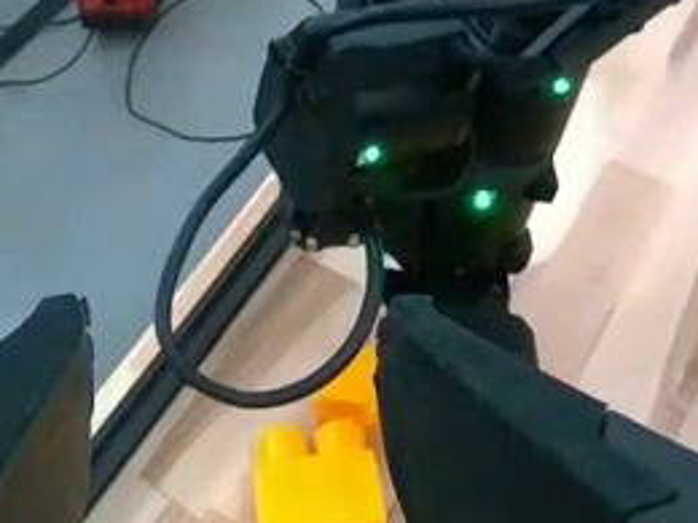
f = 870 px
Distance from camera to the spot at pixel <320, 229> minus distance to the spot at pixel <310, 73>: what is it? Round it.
8 cm
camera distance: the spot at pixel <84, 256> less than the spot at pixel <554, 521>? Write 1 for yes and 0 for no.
0
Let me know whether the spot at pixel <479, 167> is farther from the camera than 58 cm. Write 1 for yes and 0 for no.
0
